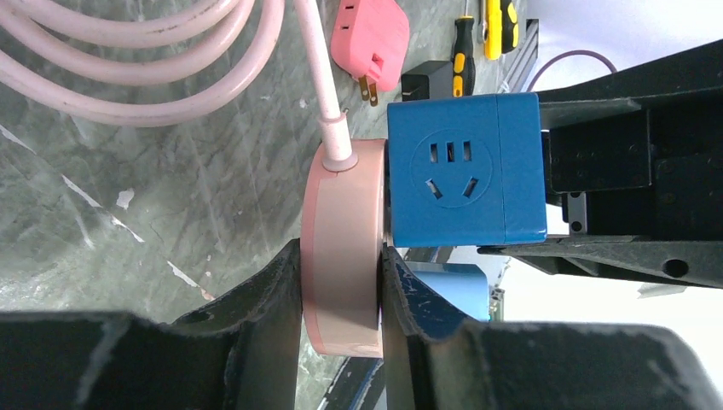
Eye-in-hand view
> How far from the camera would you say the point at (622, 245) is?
15.9 cm
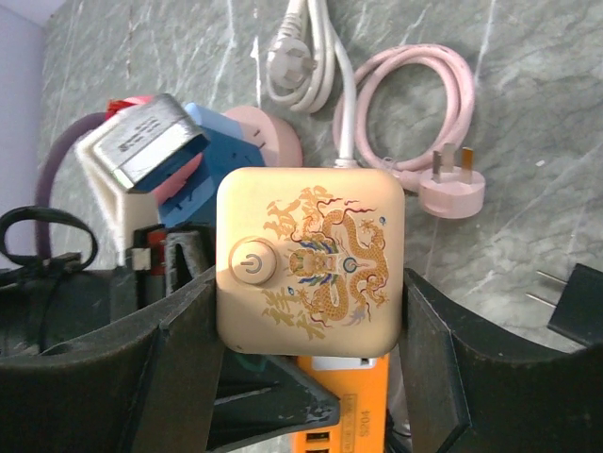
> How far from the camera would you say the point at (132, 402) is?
7.9 cm
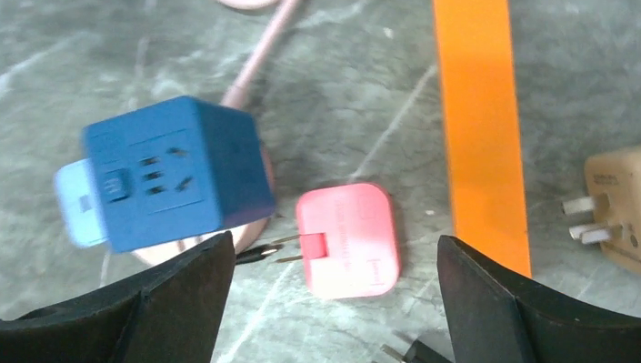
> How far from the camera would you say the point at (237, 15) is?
25.7 cm
